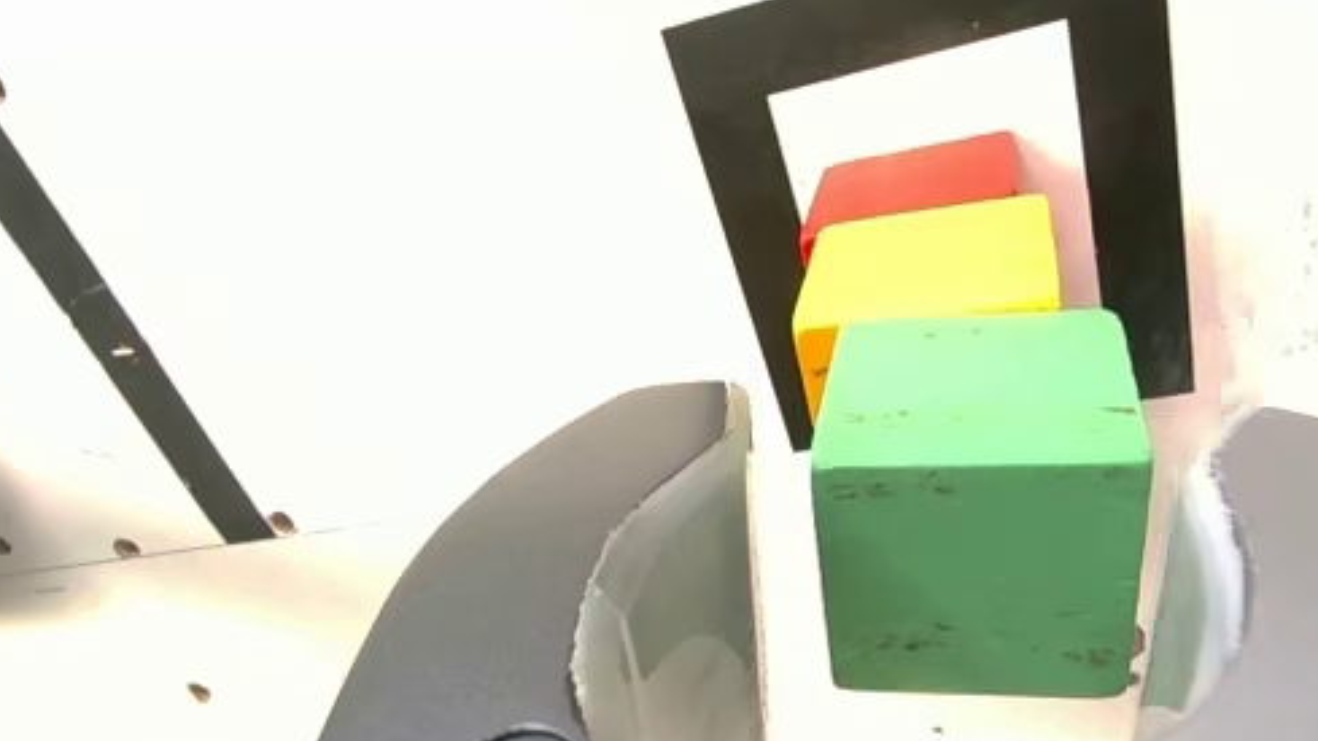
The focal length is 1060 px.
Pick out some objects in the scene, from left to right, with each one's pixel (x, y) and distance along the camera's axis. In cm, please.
1. red block: [985, 168], 20.3 cm
2. yellow block: [1001, 254], 16.6 cm

